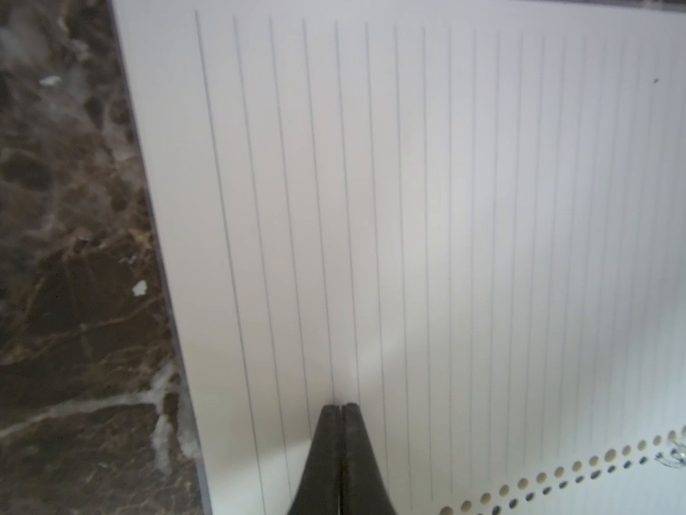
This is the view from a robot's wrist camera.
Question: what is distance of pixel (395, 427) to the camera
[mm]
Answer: 108

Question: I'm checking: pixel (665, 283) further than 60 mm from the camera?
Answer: Yep

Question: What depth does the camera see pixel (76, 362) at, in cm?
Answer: 8.0

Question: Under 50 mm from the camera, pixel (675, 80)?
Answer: Nope

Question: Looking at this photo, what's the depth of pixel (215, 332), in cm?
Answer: 8.7

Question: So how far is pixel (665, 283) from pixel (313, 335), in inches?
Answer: 6.0

